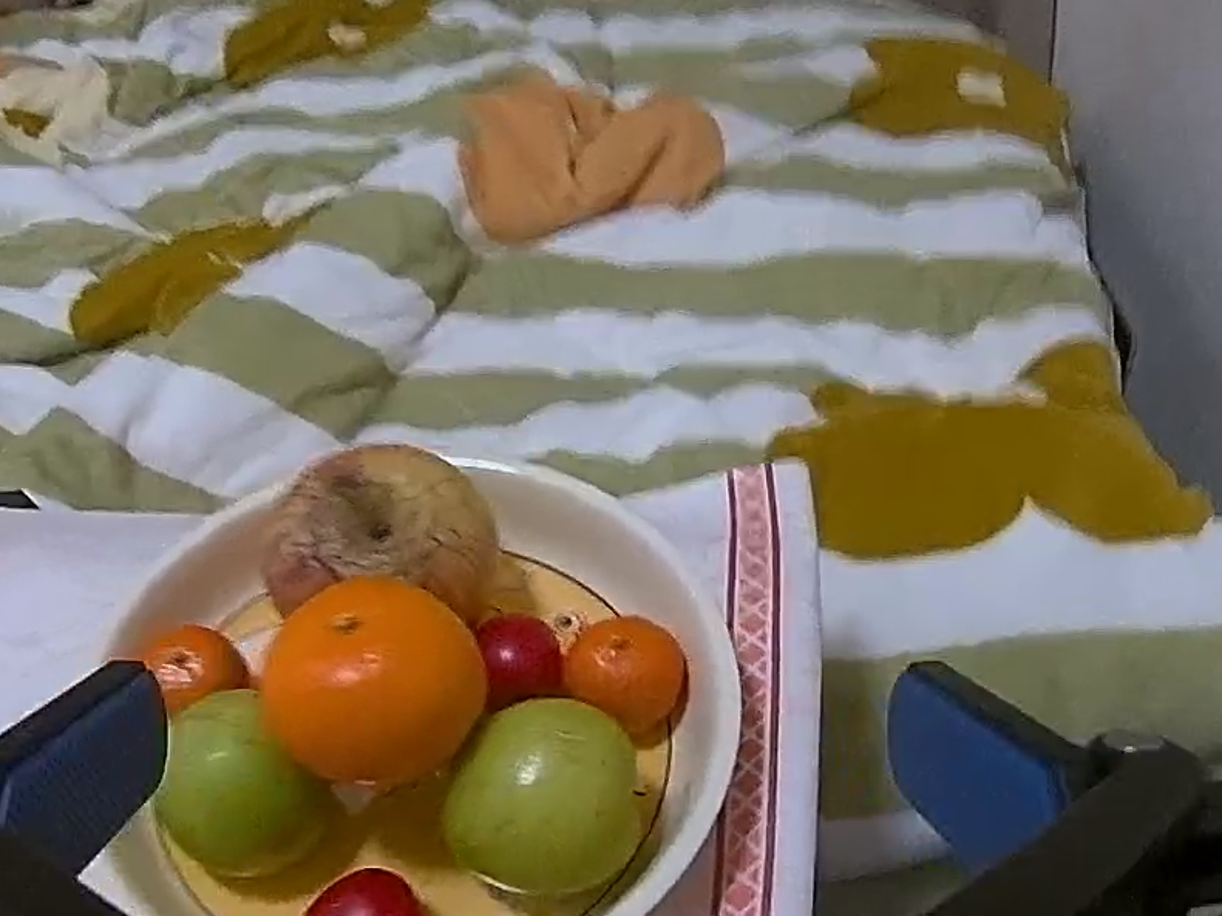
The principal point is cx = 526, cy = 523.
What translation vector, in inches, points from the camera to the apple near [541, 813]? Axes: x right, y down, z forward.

(0.2, 4.0, 11.0)

